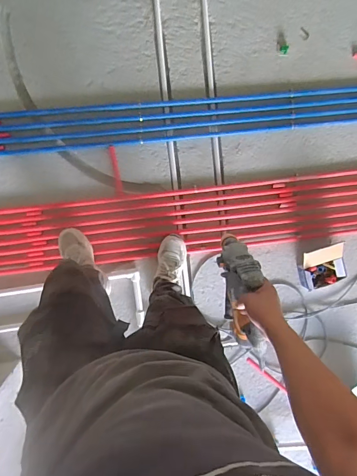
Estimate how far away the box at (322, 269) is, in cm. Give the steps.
Edge pixels: (298, 274), (344, 261)
Real size ~ 20.6 cm
Size in pixels = sqrt((344 - 298)**2 + (274 - 261)**2) = 48 px
Focal length ~ 330 px
Distance = focal length * real size / size in pixels = 330 * 20.6 / 48 = 141.6 cm
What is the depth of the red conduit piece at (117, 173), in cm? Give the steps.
Edge pixels: (111, 145), (120, 194)
Real size ~ 19.3 cm
Size in pixels = sqrt((120 - 111)**2 + (194 - 145)**2) = 50 px
Distance = focal length * real size / size in pixels = 330 * 19.3 / 50 = 127.4 cm
